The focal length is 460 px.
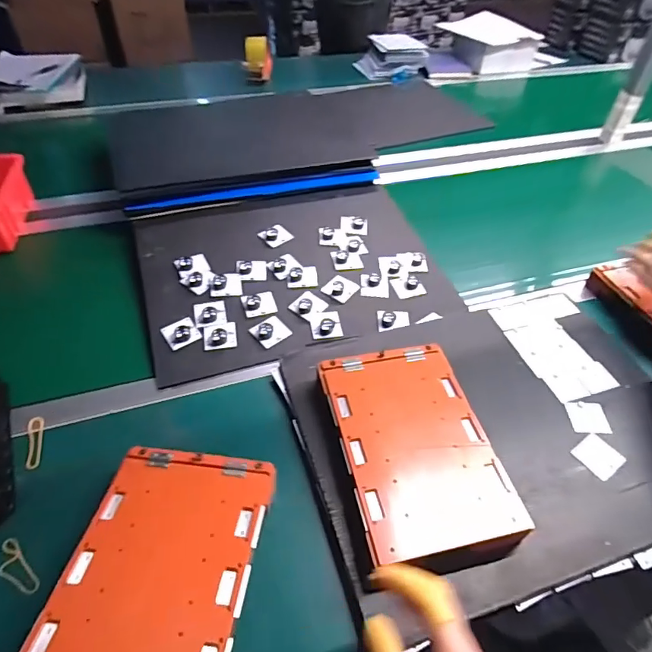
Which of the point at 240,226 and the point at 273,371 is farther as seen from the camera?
the point at 240,226

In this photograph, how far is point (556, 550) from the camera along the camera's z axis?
0.479m

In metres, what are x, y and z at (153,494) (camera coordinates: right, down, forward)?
(-0.179, 0.174, 0.475)

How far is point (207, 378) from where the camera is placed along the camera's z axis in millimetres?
635

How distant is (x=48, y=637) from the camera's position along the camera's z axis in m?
0.374

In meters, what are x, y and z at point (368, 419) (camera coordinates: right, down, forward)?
(0.050, 0.108, 0.534)

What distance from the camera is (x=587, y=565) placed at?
0.470m

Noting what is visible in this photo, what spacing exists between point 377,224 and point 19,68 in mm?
1059

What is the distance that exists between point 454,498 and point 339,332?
0.976 feet

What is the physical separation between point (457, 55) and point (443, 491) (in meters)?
1.477

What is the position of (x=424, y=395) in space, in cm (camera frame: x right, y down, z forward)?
(11.9, 8.4, 55.7)

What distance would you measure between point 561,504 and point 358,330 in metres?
0.344

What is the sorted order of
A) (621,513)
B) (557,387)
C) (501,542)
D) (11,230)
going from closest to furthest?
1. (501,542)
2. (621,513)
3. (557,387)
4. (11,230)

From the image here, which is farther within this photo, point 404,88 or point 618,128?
point 404,88

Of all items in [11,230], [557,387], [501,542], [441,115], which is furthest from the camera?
[441,115]

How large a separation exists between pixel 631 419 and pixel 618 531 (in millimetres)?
154

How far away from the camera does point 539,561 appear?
18.58 inches

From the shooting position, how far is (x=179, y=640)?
0.374m

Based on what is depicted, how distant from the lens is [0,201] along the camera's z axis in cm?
77.4

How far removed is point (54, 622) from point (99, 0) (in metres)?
2.448

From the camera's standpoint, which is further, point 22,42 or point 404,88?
point 22,42

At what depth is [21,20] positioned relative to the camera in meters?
1.976

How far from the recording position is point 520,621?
0.860 m
